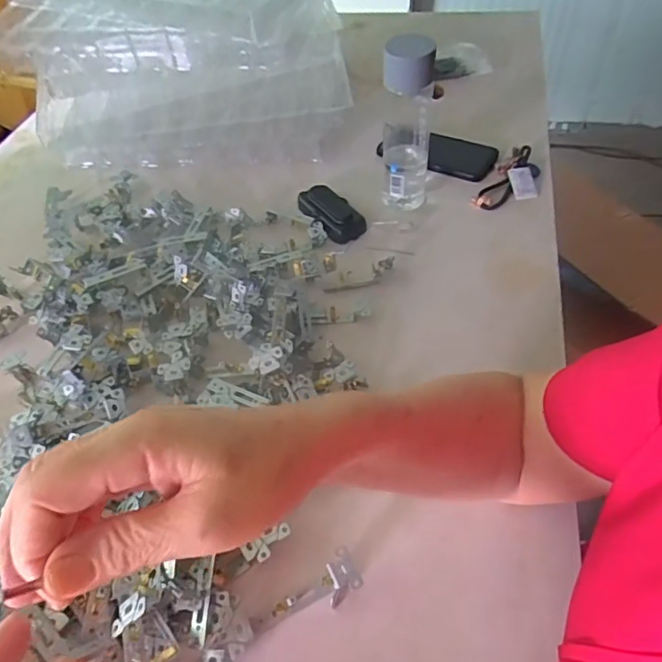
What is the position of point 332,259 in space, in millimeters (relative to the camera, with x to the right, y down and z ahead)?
(2, -82, 591)

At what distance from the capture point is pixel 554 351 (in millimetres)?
548

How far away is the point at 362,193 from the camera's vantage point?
73.2cm

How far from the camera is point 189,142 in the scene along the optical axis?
76.4cm

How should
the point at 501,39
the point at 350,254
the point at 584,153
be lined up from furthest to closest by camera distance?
the point at 584,153
the point at 501,39
the point at 350,254

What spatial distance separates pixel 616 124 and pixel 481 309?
1.959 meters

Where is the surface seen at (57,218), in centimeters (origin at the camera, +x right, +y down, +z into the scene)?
(-37.8, -15.5, 71.1)

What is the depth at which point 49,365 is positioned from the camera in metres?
0.565

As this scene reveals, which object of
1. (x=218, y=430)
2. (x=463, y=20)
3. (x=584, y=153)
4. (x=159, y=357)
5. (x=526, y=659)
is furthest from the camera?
(x=584, y=153)

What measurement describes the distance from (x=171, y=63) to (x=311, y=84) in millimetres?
218

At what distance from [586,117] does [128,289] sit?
84.11 inches

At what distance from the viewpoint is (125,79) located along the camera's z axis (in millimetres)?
731

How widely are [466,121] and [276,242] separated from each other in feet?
1.823

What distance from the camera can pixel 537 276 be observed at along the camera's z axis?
1.966 feet

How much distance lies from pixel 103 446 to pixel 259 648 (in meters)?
0.258

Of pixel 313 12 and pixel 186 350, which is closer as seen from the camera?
pixel 186 350

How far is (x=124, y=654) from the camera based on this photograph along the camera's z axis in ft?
1.189

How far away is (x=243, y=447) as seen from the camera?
0.225 metres

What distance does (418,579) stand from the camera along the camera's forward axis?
0.408 meters

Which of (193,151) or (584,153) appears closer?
(193,151)

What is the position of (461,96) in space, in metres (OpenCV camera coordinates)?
(0.241, -0.434, 0.948)

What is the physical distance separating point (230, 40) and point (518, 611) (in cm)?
66.5

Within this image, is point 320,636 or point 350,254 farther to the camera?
point 350,254
